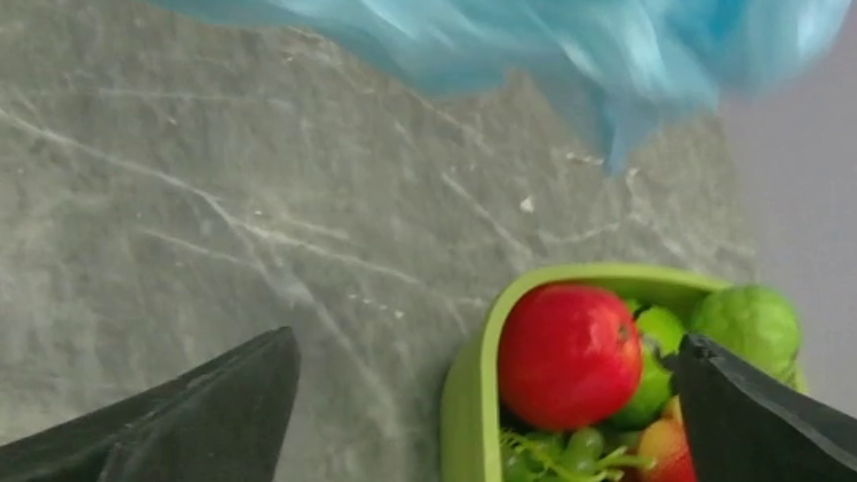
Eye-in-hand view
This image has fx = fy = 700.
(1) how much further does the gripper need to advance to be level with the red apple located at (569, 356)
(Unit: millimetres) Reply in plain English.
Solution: The approach depth from the fingertips to the red apple located at (569, 356) is about 101 mm.
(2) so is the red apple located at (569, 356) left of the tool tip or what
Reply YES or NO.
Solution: NO
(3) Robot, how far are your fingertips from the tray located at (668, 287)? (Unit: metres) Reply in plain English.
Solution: The tray located at (668, 287) lies roughly 0.30 m from the fingertips.
